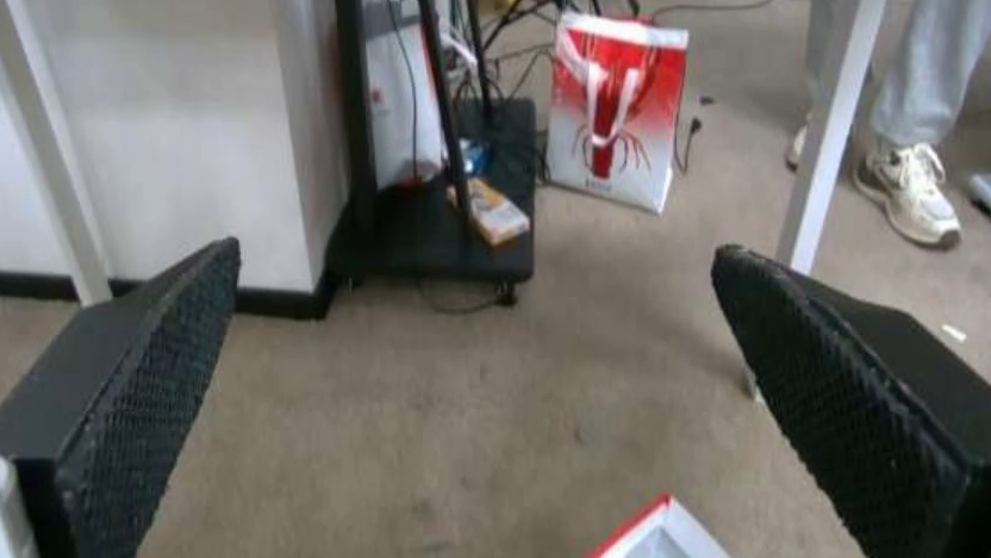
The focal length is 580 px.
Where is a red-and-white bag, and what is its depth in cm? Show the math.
Position in the image: (614, 111)
Endpoints: (550, 104), (676, 120)
Apparent span = √((676 − 550)² + (120 − 104)²) = 127 px
Actual span ≈ 27.9 cm
Distance = focal length × actual span / apparent span = 580 × 27.9 / 127 = 127.4 cm
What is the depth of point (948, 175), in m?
1.347
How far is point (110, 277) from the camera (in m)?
1.182
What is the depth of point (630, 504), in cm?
80.1
